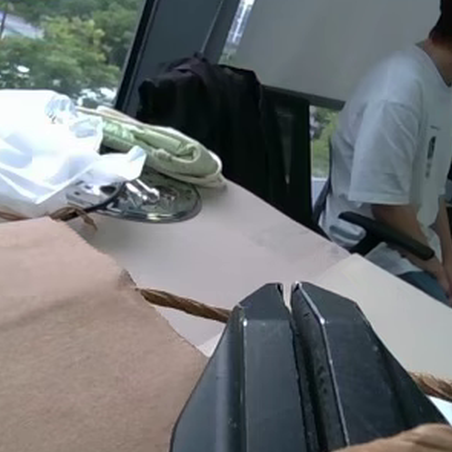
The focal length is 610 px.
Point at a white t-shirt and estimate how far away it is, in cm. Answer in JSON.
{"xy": [399, 121], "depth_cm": 115.6}
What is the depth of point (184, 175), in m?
0.677
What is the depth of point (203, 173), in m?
0.694
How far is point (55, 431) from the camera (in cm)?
10.3
